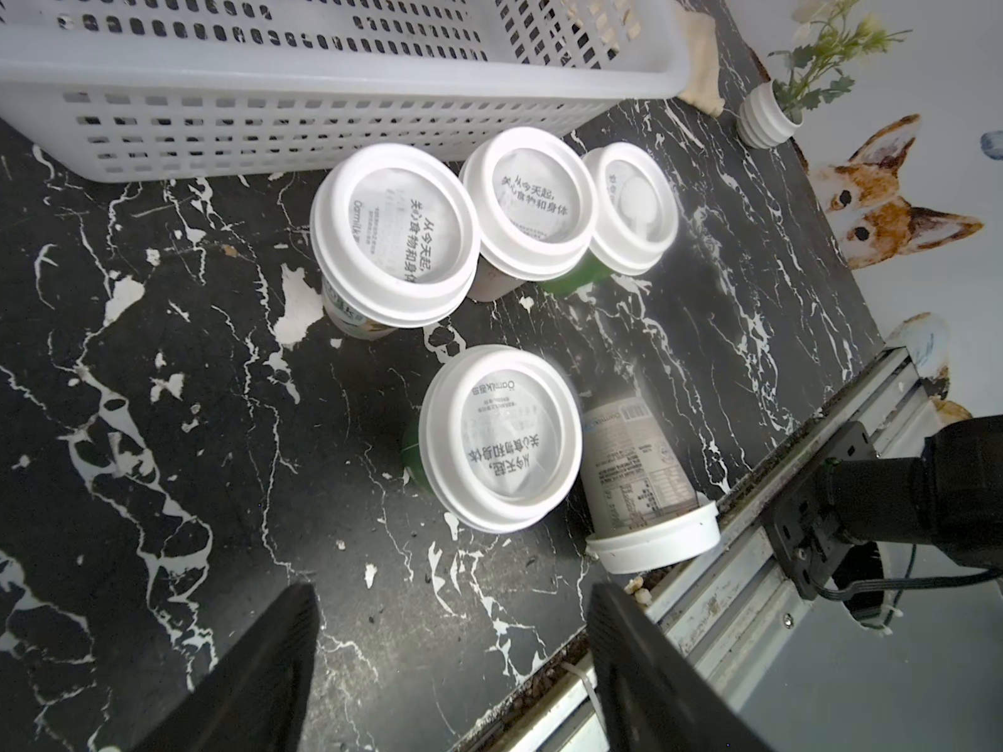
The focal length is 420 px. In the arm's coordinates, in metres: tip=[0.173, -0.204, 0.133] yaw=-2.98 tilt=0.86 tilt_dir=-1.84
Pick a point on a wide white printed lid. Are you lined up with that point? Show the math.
Wide white printed lid: at (396, 239)
Where the gripper would land if lowered straight down: (342, 550)
Gap right in the image ≈ -0.001 m
Gap up in the image ≈ 0.119 m
Image right, in the arm's axes = (cos(yaw), sin(yaw)) = (cos(-2.98), sin(-2.98)) = (-0.987, -0.161)
Image up, in the arm's axes = (-sin(yaw), cos(yaw)) = (0.161, -0.987)
Move = gap right × image right + gap up × image up = -0.001 × (-0.987, -0.161) + 0.119 × (0.161, -0.987) = (0.020, -0.117) m
New position = tip + move = (0.173, -0.204) + (0.020, -0.117) = (0.193, -0.321) m
Distance to move = √(0.020² + (-0.117)²) = 0.119 m
Lined up (within 0.02 m)? 0.119 ≥ 0.02, so no
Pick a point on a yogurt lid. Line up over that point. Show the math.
Yogurt lid: at (639, 213)
Where the gripper would land if lowered straight down: (342, 550)
Gap right in the image ≈ 0.144 m
Gap up in the image ≈ 0.173 m
Image right, in the arm's axes = (cos(yaw), sin(yaw)) = (cos(-2.98), sin(-2.98)) = (-0.987, -0.161)
Image up, in the arm's axes = (-sin(yaw), cos(yaw)) = (0.161, -0.987)
Move = gap right × image right + gap up × image up = 0.144 × (-0.987, -0.161) + 0.173 × (0.161, -0.987) = (-0.114, -0.194) m
New position = tip + move = (0.173, -0.204) + (-0.114, -0.194) = (0.059, -0.398) m
Distance to move = √((-0.114)² + (-0.194)²) = 0.225 m
Already lined up (within 0.02 m)? 0.225 ≥ 0.02, so no
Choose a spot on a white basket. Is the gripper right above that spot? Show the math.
White basket: at (153, 90)
Where the gripper would land if lowered straight down: (342, 550)
Gap right in the image ≈ -0.082 m
Gap up in the image ≈ 0.124 m
Image right, in the arm's axes = (cos(yaw), sin(yaw)) = (cos(-2.98), sin(-2.98)) = (-0.987, -0.161)
Image up, in the arm's axes = (-sin(yaw), cos(yaw)) = (0.161, -0.987)
Move = gap right × image right + gap up × image up = -0.082 × (-0.987, -0.161) + 0.124 × (0.161, -0.987) = (0.101, -0.109) m
New position = tip + move = (0.173, -0.204) + (0.101, -0.109) = (0.274, -0.313) m
Distance to move = √(0.101² + (-0.109)²) = 0.149 m
Lined up (within 0.02 m)? 0.149 ≥ 0.02, so no
